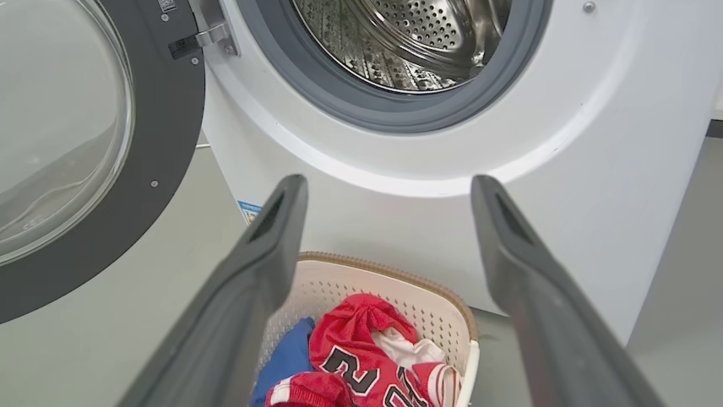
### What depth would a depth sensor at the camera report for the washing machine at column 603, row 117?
35.2 cm.

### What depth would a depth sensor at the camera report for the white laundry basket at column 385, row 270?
55.8 cm.

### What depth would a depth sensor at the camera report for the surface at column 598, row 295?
49.6 cm.

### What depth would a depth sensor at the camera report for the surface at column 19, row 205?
43.9 cm.

